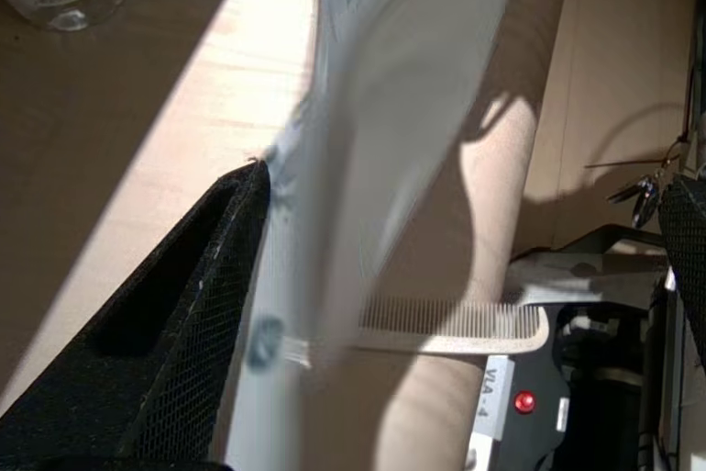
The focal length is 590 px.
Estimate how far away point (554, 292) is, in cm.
84.0
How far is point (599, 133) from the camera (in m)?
1.248
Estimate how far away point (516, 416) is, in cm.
76.2
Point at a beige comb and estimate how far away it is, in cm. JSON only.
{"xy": [406, 323], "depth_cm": 28.3}
